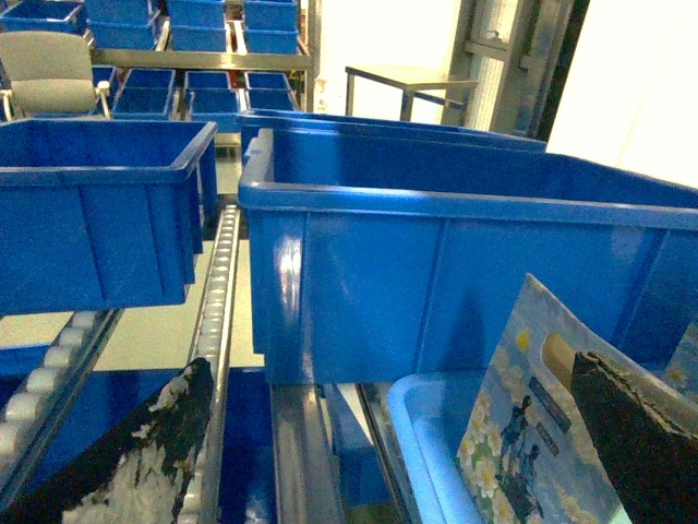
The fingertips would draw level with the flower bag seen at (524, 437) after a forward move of 86 millimetres.
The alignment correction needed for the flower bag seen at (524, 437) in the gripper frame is 82 millimetres to the right and 134 millimetres down.
